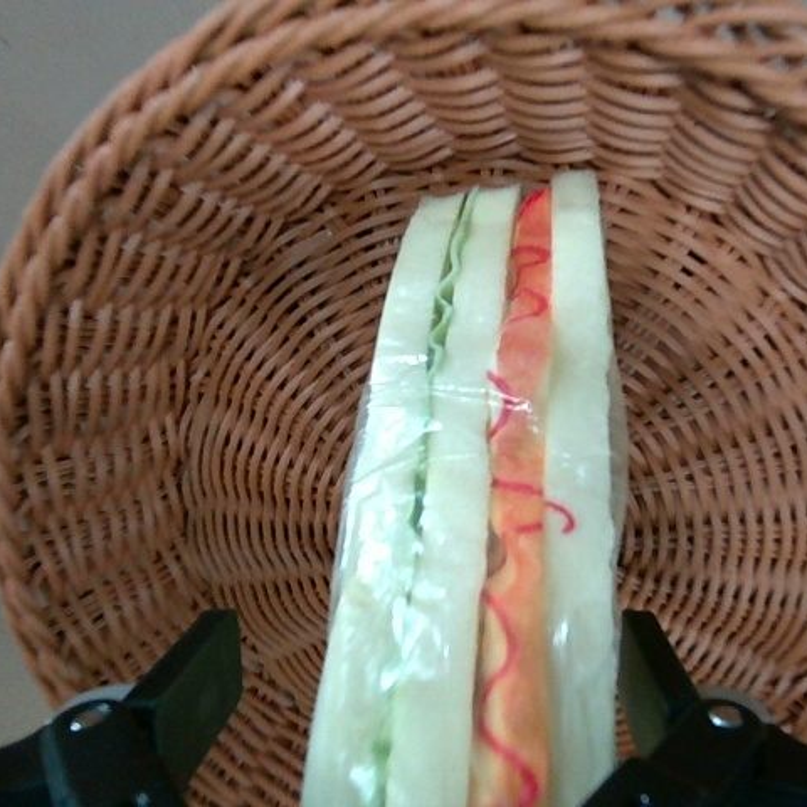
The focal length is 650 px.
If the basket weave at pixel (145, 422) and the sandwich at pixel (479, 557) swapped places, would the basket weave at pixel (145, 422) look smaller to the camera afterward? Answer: no
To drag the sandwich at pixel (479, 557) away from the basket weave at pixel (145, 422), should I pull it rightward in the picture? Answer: yes
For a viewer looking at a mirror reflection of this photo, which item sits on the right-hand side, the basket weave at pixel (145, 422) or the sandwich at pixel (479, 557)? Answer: the basket weave
